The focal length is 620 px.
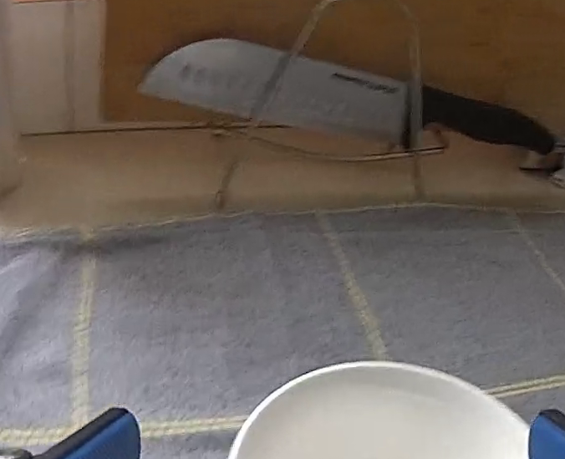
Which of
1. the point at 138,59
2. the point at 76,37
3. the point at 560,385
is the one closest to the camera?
the point at 560,385

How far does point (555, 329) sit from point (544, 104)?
19.2 centimetres

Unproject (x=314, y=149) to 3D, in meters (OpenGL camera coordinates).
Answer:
(0.024, 0.061, -0.472)

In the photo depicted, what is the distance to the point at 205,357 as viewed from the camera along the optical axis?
11.84 inches

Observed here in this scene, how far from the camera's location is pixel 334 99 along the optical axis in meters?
0.396

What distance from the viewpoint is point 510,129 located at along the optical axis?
425mm

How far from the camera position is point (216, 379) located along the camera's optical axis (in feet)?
0.950

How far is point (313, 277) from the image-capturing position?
36.1cm

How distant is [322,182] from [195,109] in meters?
0.110

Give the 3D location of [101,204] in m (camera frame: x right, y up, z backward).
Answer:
(-0.118, 0.017, -0.394)

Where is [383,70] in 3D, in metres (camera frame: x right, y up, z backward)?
(0.066, 0.107, -0.403)

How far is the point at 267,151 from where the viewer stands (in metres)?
0.464

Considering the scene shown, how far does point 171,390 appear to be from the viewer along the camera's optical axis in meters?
0.281

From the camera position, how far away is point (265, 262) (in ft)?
1.196

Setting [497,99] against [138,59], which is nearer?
[138,59]

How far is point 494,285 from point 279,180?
164 millimetres

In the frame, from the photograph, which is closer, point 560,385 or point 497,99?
point 560,385

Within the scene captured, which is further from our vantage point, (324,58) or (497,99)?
(497,99)

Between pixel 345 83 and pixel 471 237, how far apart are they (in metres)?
0.137

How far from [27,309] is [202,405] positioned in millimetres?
110

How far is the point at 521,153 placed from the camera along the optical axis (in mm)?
520

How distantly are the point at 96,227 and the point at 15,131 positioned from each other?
0.093 meters

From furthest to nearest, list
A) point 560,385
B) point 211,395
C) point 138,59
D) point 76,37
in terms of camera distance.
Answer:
point 76,37
point 138,59
point 560,385
point 211,395
